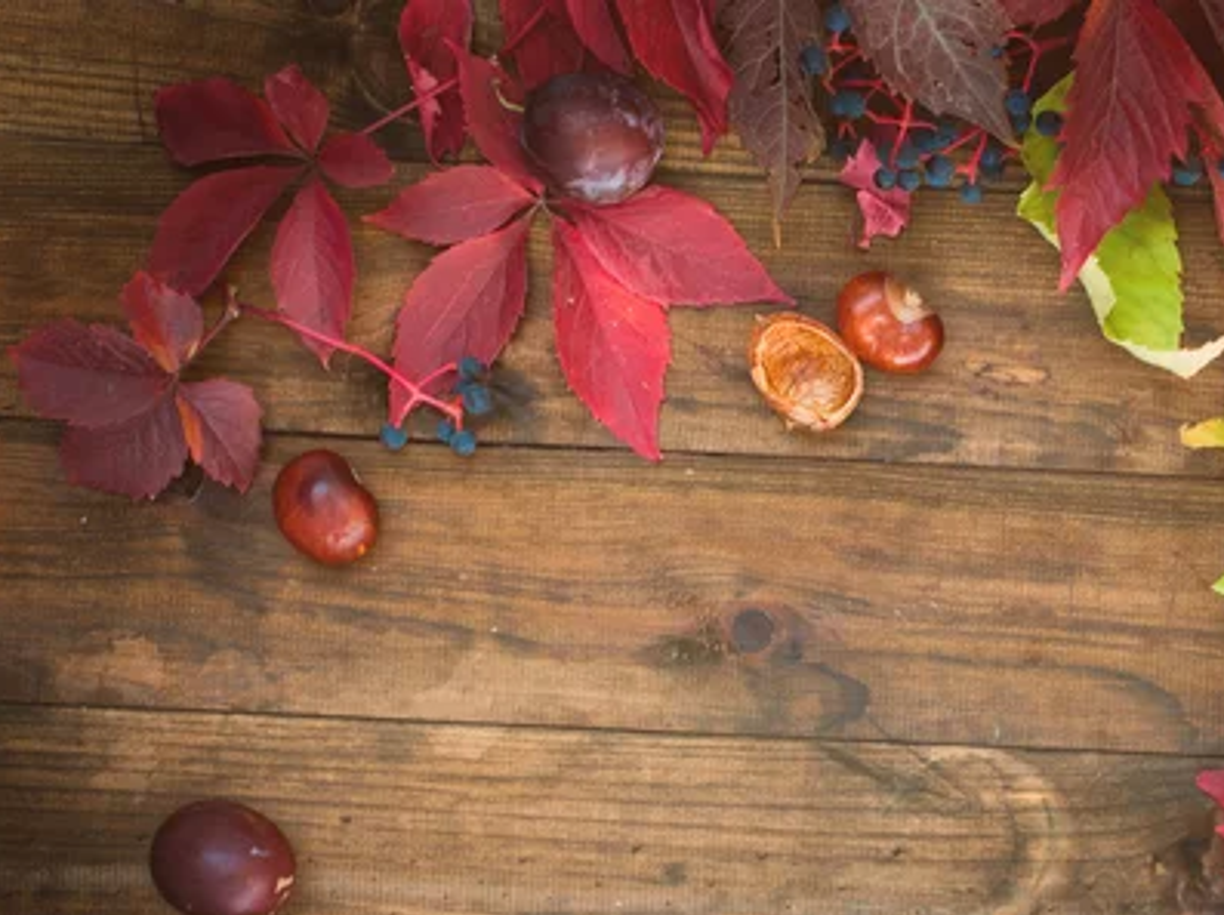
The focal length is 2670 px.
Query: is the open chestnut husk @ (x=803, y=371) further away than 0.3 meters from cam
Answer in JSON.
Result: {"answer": true}
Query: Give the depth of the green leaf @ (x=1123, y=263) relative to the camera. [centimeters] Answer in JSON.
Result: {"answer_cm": 69.7}
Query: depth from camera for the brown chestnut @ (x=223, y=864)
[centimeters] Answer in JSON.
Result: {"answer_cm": 68.1}
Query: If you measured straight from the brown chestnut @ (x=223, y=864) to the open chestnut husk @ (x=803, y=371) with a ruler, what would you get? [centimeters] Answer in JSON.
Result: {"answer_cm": 19.7}
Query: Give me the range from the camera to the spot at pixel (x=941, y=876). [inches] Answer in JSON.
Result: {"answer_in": 27.6}
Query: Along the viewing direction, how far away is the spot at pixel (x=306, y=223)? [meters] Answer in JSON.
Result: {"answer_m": 0.692}
